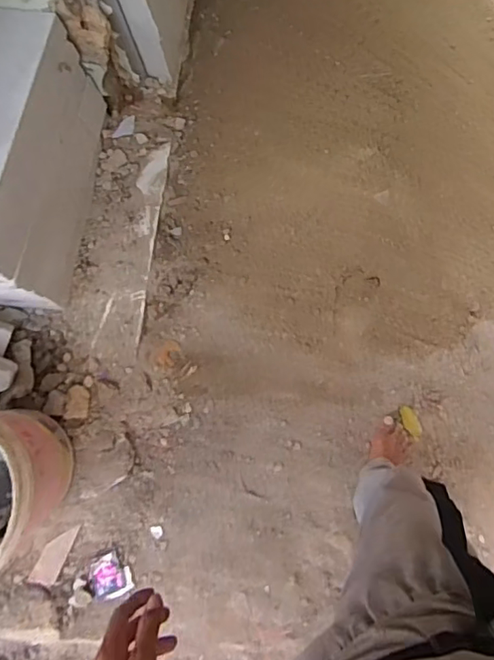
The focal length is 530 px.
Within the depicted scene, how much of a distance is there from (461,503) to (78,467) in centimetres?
93.0

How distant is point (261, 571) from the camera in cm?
139.6

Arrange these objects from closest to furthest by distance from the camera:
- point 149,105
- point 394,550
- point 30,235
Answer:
point 394,550 → point 30,235 → point 149,105

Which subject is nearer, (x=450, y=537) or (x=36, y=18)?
(x=450, y=537)

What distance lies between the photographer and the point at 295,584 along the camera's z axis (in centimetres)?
138.0

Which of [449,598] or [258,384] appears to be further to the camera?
[258,384]

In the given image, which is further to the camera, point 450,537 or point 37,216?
point 37,216

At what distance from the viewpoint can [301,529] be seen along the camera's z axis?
1.403 metres

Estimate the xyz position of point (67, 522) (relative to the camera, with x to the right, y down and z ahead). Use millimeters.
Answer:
(-377, 390, 1385)

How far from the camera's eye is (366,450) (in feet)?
4.673

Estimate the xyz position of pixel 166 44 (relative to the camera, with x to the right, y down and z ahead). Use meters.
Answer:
(-0.242, -0.858, 1.471)

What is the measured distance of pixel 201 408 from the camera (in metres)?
1.478

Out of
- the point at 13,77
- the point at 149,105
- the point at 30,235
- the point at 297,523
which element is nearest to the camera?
the point at 13,77

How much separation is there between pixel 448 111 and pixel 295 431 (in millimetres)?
980

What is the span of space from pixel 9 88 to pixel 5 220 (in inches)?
10.91

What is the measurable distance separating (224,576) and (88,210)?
975mm

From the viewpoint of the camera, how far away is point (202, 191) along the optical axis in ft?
5.024

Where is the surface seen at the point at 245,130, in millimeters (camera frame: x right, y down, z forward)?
(-3, -594, 1470)

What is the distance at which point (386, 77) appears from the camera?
124.5 centimetres

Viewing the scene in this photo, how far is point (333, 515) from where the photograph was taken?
1397mm

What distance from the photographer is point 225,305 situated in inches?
59.90

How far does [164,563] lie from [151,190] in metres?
0.937

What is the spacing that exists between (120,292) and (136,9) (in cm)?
74.8
